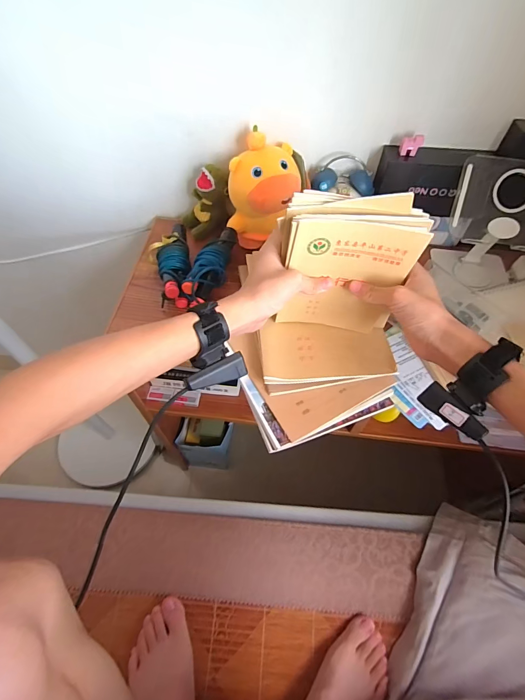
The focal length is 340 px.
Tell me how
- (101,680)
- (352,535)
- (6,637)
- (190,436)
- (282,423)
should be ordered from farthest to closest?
1. (190,436)
2. (352,535)
3. (282,423)
4. (101,680)
5. (6,637)

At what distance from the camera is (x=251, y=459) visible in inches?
49.28

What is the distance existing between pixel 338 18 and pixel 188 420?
3.603 feet

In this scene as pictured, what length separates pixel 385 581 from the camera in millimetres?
583

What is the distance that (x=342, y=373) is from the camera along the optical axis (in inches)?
18.79

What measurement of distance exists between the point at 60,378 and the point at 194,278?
29.9cm

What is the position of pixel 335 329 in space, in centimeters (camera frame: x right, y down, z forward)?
(11.0, -3.0, 51.3)

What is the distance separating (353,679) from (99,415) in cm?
91.3

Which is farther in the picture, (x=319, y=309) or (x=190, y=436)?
(x=190, y=436)

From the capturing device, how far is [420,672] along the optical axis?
0.508 metres

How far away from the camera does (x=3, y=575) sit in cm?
21.8

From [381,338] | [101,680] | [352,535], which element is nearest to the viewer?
[101,680]

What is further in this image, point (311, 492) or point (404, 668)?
point (311, 492)

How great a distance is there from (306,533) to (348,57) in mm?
1080

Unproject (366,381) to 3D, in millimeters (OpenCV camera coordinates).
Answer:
(149, 45, 490)

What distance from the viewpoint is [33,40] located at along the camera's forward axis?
0.621 m

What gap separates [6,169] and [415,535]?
41.07 inches

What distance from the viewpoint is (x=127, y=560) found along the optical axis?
0.595 metres

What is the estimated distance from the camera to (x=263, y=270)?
0.403m

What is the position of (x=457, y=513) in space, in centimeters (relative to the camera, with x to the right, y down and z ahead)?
(38.9, 32.7, 68.1)

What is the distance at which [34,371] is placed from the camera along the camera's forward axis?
263 mm

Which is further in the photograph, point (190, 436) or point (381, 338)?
point (190, 436)

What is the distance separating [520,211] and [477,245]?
0.250ft
